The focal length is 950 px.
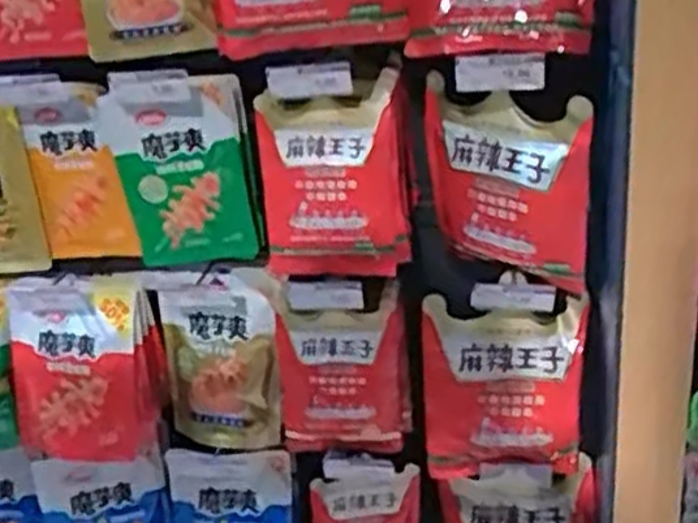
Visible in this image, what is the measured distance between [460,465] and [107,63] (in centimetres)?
76.9

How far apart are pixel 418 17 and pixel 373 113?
15.5 centimetres

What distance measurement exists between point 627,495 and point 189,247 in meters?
0.73

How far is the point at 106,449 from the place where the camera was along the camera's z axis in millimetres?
1470

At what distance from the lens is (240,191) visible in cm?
128.5

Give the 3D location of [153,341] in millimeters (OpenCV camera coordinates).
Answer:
(-298, 122, 1440)

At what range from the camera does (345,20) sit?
3.827 ft

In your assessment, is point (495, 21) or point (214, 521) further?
point (214, 521)

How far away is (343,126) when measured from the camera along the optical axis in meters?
1.24

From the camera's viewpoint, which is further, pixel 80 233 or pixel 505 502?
pixel 505 502

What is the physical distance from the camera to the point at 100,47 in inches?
47.43

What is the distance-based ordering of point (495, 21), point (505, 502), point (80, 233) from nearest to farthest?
1. point (495, 21)
2. point (80, 233)
3. point (505, 502)

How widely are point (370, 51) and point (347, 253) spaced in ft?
0.89

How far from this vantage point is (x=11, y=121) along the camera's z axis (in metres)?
1.27

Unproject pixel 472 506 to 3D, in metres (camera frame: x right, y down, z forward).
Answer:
(0.192, 0.383, 1.483)

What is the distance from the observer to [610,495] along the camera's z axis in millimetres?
1439

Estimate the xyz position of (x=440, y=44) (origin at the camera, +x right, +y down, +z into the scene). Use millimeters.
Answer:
(117, -276, 1210)

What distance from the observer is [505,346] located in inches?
52.83

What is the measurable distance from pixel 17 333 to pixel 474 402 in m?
0.69

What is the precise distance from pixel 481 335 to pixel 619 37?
44.0cm

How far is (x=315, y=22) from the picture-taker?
1.18m

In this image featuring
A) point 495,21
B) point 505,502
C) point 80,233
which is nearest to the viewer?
point 495,21

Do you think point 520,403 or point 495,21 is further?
point 520,403
